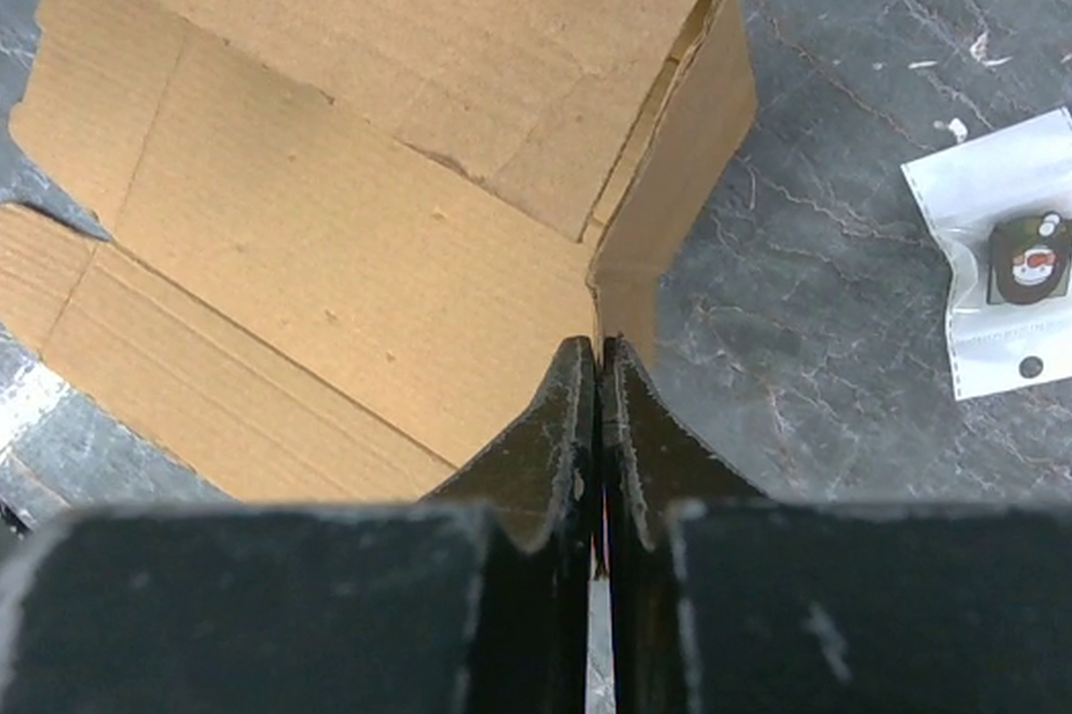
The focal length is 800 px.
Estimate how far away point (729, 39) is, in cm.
14.7
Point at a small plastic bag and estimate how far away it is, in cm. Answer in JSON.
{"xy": [1009, 197], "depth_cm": 23.9}
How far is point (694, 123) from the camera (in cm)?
15.6
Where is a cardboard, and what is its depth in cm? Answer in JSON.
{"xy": [395, 119], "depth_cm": 14.5}
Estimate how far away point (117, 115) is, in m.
0.260
